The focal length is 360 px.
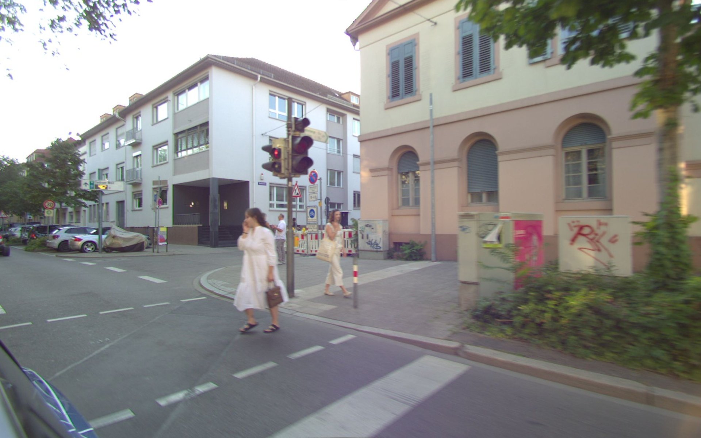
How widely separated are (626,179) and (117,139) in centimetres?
3710

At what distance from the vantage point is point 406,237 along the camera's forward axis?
13.0 meters

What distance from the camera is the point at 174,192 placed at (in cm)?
2494

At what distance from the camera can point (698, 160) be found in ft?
26.9

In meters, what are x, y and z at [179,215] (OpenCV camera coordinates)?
(-11.40, -0.15, 25.14)

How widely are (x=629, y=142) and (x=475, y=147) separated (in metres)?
3.89

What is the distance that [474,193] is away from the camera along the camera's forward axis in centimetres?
1155

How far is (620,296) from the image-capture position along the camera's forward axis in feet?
15.7

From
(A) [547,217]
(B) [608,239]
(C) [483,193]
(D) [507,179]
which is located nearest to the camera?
(B) [608,239]

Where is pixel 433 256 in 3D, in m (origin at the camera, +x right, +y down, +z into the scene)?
(2.89, 1.22, 11.95)

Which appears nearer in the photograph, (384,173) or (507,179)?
(507,179)

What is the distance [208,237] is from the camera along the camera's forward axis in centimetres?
2390

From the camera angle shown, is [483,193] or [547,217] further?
[483,193]

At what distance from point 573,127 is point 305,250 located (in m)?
11.2

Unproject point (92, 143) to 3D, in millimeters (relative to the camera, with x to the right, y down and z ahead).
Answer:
(-26194, -7466, 37834)

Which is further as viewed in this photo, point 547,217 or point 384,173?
point 384,173

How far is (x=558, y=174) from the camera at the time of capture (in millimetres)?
9854

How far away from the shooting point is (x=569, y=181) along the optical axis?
10.1 m

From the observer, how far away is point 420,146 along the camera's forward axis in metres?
12.4

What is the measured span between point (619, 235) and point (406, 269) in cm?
594

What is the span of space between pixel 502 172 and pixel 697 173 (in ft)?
13.6

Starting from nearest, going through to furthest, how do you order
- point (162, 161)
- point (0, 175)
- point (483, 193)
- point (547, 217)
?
point (547, 217)
point (483, 193)
point (162, 161)
point (0, 175)

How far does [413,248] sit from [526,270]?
25.1 ft
